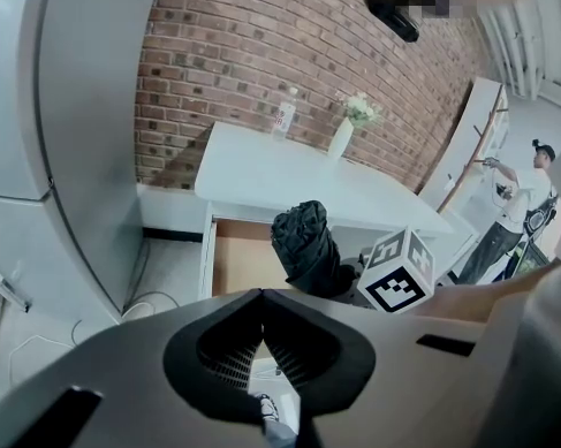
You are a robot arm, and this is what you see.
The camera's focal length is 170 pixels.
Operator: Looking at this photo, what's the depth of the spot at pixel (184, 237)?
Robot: I'd estimate 0.983 meters.
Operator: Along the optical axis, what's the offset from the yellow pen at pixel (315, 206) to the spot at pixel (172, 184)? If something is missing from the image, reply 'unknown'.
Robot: unknown
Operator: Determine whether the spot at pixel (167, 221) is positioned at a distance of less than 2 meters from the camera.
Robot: Yes
